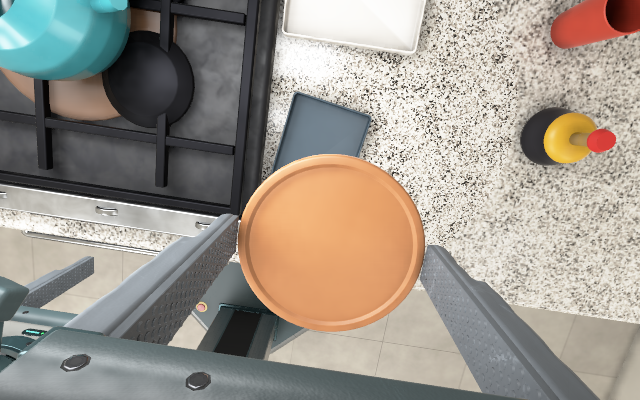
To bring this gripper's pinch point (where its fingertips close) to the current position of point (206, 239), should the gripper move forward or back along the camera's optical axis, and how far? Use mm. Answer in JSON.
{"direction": "back", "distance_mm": 47}

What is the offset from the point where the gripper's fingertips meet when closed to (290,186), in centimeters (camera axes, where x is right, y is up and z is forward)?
(-2.4, 3.7, -1.0)

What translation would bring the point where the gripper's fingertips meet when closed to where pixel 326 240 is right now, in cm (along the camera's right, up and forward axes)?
(-0.3, 0.5, -0.3)

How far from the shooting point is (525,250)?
0.63 meters

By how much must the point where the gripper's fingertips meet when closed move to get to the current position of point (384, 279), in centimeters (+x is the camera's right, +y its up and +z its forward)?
(3.4, -2.0, 0.2)

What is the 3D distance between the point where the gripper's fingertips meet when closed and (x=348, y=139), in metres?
0.41

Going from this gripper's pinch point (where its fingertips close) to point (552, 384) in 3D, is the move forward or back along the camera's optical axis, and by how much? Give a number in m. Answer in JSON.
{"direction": "back", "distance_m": 0.111}

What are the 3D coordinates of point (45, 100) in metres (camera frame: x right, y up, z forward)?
(-0.445, 0.161, 0.541)

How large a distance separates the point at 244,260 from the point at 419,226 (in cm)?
10.8

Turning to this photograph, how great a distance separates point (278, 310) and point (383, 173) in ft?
0.36

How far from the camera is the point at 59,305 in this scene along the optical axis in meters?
1.73

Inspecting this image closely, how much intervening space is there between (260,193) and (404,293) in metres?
0.11

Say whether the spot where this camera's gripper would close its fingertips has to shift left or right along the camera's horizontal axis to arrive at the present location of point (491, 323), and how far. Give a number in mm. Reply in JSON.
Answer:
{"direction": "right", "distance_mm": 57}

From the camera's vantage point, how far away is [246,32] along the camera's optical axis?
1.646 ft

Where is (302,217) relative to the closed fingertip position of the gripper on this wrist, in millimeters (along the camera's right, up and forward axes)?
(-17, 19, -6)

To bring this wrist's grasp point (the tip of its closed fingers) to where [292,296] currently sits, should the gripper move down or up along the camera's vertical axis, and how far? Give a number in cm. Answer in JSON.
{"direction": "down", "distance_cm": 3.2}

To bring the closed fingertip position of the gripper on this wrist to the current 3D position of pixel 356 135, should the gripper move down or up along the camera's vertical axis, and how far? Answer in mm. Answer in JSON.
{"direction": "up", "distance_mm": 144}

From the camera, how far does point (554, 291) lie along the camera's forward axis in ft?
2.13

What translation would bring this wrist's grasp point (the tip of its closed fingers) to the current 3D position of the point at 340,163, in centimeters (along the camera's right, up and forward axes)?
(0.5, 5.0, -1.6)

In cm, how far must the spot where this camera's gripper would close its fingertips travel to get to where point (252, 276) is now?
5.2
